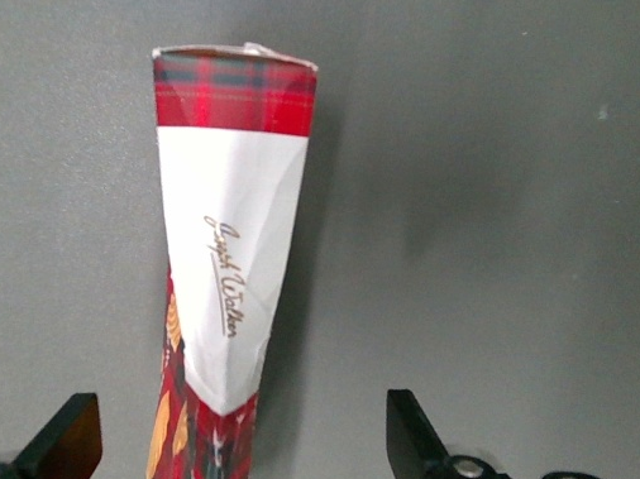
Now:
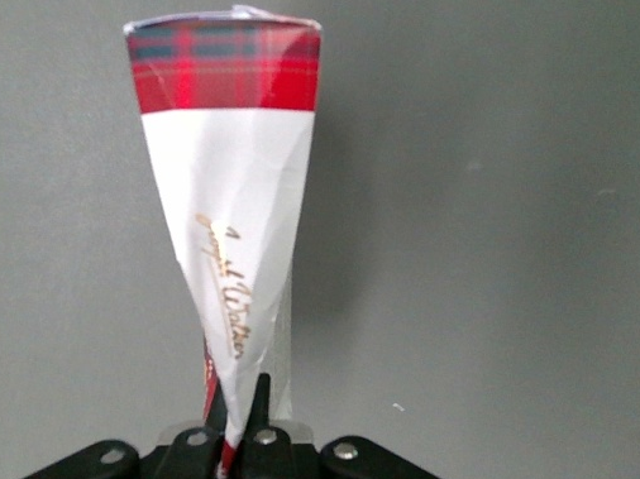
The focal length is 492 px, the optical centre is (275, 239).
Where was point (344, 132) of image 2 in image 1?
[409, 64]
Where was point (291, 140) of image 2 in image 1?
moved
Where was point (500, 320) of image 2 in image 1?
[634, 346]
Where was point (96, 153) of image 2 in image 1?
[24, 105]
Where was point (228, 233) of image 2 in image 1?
moved
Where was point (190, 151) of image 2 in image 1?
moved
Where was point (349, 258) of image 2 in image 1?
[416, 260]
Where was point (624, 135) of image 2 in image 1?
out of view
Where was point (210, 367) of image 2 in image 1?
moved
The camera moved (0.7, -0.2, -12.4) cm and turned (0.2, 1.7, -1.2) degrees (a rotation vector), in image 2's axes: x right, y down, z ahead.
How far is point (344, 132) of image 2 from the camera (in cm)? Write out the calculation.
Match in image 1: (409, 64)
Lens distortion: small
Corrected for the turn = (409, 64) rotated by (-0.2, -1.7, 1.2) degrees = (397, 70)
Shift in y = 70 - 132 = -62 px
Pixels from centre = 70 - 239 = -169 px
Depth = (focal length · move down - pixels from centre · move ahead) / shift = (492 · (-0.2) - (-169) · (-12.4)) / (-62) = (-98.4 - 2095.6) / (-62) = -2194 / (-62) = 35.4 cm
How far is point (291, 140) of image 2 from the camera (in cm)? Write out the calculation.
Match in image 1: it moved, so can't triangulate
Depth by eye ≈ 12.2 cm
